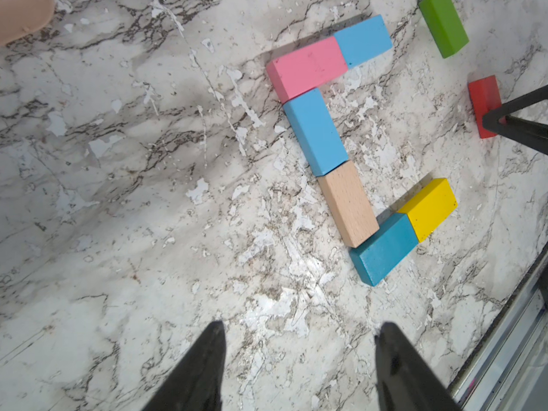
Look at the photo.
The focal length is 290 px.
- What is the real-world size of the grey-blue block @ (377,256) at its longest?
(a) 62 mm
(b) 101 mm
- a
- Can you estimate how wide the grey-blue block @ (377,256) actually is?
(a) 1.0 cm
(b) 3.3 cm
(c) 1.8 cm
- b
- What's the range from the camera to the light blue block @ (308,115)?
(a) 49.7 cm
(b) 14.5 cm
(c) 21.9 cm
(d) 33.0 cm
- c
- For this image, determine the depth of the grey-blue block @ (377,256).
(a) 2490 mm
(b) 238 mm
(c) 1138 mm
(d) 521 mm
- b
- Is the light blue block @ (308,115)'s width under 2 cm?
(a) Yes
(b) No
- b
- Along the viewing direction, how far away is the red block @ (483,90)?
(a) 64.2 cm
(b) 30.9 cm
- b
